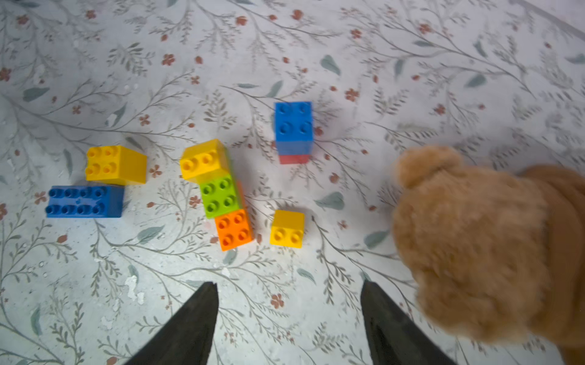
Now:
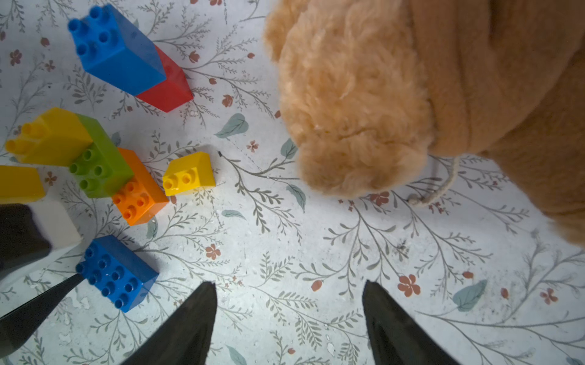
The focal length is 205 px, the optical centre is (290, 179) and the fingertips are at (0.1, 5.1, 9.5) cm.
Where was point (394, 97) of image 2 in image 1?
[520, 287]
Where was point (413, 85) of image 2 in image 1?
[536, 287]
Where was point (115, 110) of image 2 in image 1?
[237, 141]
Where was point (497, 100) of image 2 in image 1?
out of view
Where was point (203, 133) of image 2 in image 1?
[304, 194]
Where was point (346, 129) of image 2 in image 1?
[474, 289]
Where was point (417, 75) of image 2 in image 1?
[542, 282]
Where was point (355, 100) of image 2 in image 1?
[488, 274]
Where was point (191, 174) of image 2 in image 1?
[299, 236]
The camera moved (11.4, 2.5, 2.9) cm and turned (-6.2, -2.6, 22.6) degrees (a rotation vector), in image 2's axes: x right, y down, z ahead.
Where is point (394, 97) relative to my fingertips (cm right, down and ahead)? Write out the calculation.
In image 1: (520, 287)
Lens distortion: small
Without the rotation = (520, 287) rotated by (6.2, 2.6, -22.6) degrees = (556, 167)
Parallax in x = 556 - 394 = 162 px
Pixels from centre = 556 - 290 = 266 px
Depth = (focal length * move right - pixels from centre * move ahead) / parallax = (205 * 11.4 - 266 * 2.9) / 162 = (2337 - 771.4) / 162 = 1565.6 / 162 = 9.7 cm
Right of the camera ≈ 4.9 cm
Down from the camera ≈ -3.6 cm
Offset = (right, down, depth) - fingertips = (4.9, -3.6, 9.7) - (0.1, 5.1, 9.5) = (4.8, -8.7, 0.2) cm
Is that point where the fingertips would close? no
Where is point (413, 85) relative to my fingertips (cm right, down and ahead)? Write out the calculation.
In image 1: (536, 287)
Lens distortion: small
Without the rotation = (536, 287) rotated by (6.2, 2.6, -22.6) degrees = (573, 160)
Parallax in x = 573 - 413 = 160 px
Pixels from centre = 573 - 290 = 283 px
Depth = (focal length * move right - pixels from centre * move ahead) / parallax = (205 * 11.4 - 283 * 2.9) / 160 = (2337 - 820.7) / 160 = 1516.3 / 160 = 9.5 cm
Right of the camera ≈ 5.7 cm
Down from the camera ≈ -4.1 cm
Offset = (right, down, depth) - fingertips = (5.7, -4.1, 9.5) - (0.1, 5.1, 9.5) = (5.6, -9.2, 0.0) cm
Is that point where the fingertips would close? no
